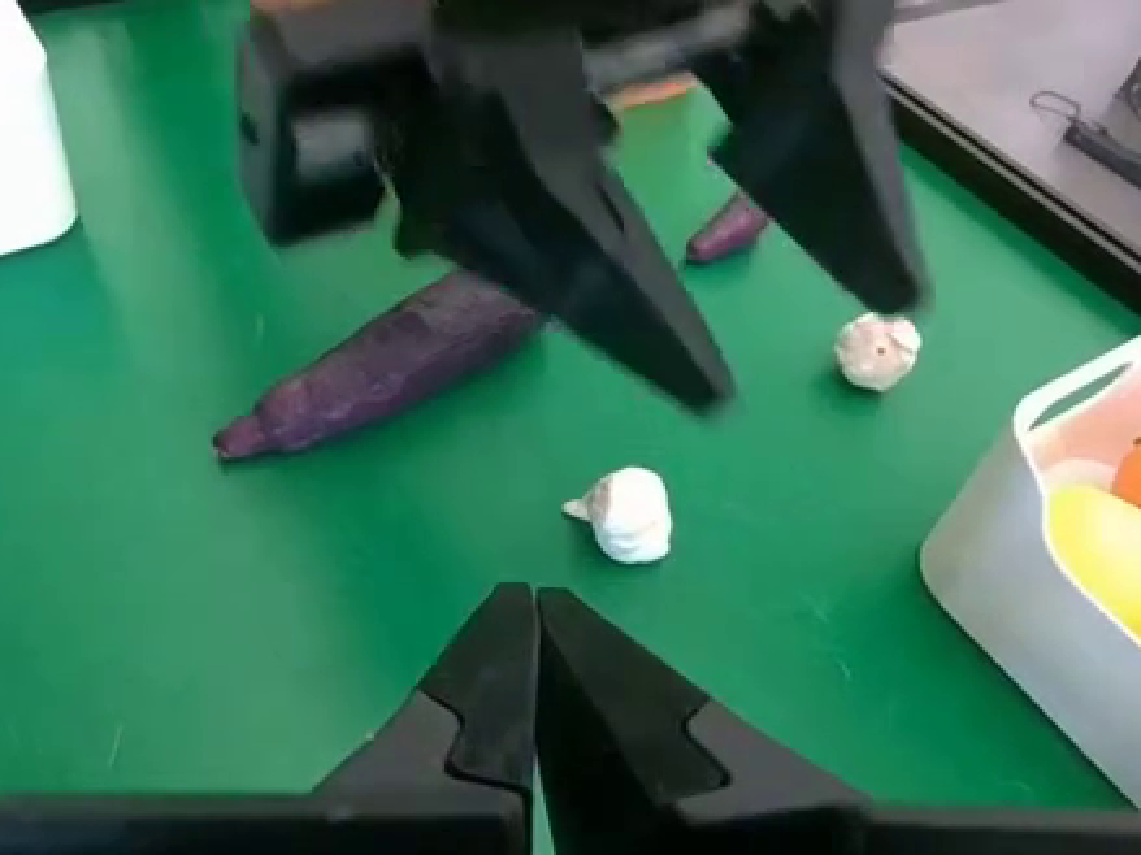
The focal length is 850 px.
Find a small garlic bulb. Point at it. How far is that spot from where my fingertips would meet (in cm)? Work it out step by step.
Where the fingertips would meet: at (545, 614), depth ≈ 10.9 cm
Small garlic bulb: at (622, 510), depth ≈ 30.4 cm
Forward = object depth - fingertip depth = 30.4 - 10.9 = 19.5 cm
Right of the fingertips ≈ 4.7 cm
Down from the fingertips ≈ -0.4 cm
Distance = √(forward² + right² + down²) = √(19.5² + 4.7² + (-0.4)²) = 20.1 cm
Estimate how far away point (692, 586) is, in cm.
31.5
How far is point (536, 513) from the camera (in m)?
0.330
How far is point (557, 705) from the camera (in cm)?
8.5
